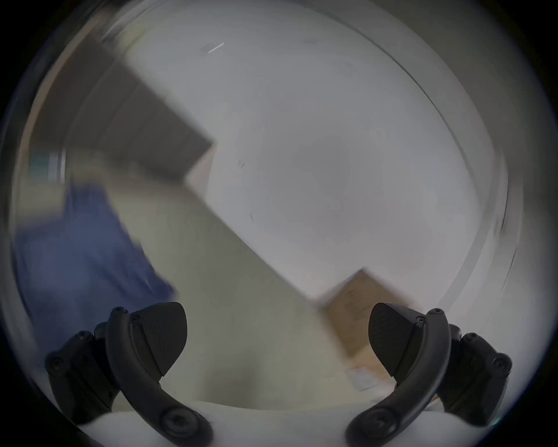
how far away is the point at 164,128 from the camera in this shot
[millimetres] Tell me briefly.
Along the camera's viewing axis, the point at 164,128 is 567 millimeters out.
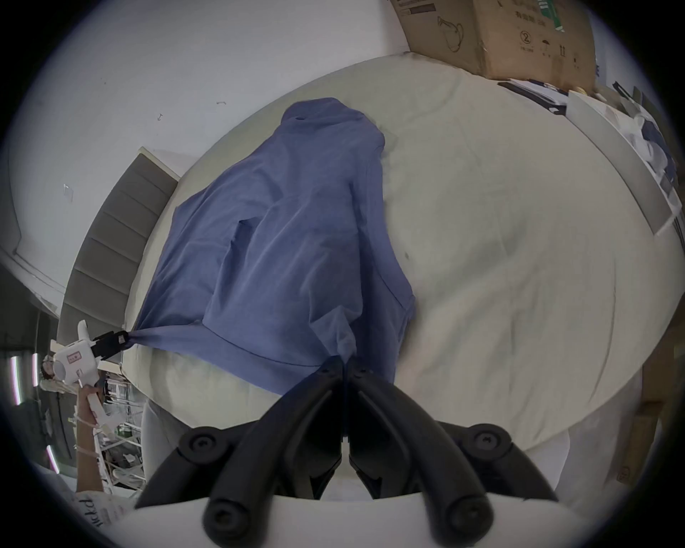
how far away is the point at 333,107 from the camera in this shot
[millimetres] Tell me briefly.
Along the camera's viewing axis, the point at 333,107 is 303 millimeters out.
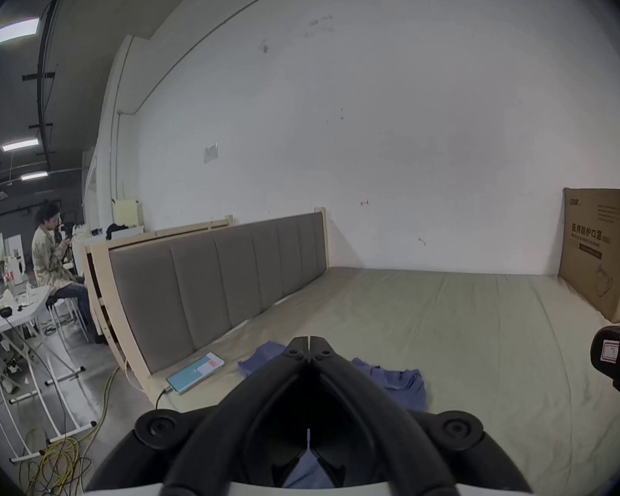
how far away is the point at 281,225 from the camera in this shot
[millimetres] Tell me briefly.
Along the camera's viewing axis, the point at 281,225 is 940 millimeters out.
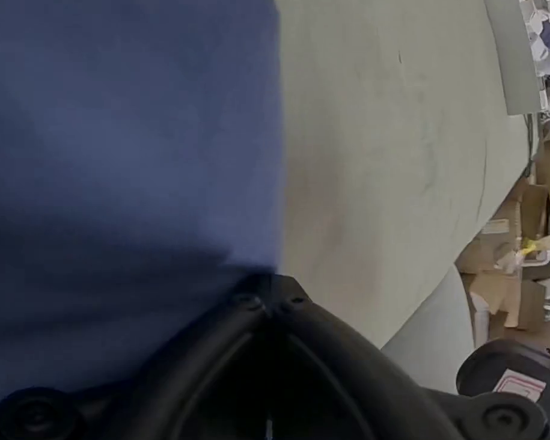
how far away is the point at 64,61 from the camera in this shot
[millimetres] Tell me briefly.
Along the camera's viewing axis, the point at 64,61 is 73 millimeters out.
